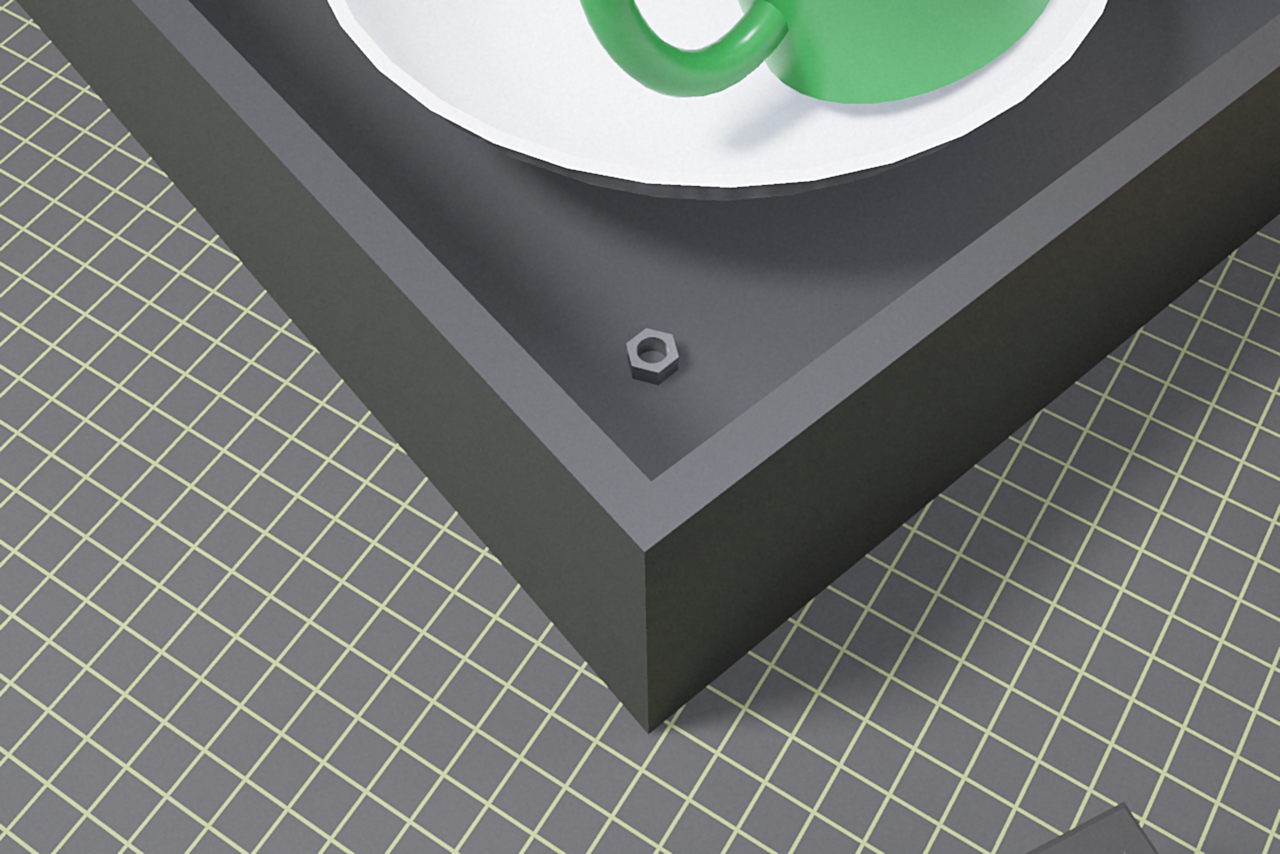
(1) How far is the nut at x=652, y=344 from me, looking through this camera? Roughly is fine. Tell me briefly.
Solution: About 0.27 m from the camera.
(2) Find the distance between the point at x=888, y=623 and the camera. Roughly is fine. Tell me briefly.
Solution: About 0.24 m from the camera.
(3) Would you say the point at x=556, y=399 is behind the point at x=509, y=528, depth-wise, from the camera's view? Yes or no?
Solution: No.
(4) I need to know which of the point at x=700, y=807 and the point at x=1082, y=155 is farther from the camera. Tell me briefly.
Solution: Probably the point at x=1082, y=155.
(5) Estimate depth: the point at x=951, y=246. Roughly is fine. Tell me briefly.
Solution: The camera is 0.28 m from the point at x=951, y=246.
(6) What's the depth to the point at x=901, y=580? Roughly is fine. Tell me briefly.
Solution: Somewhere near 0.25 m.
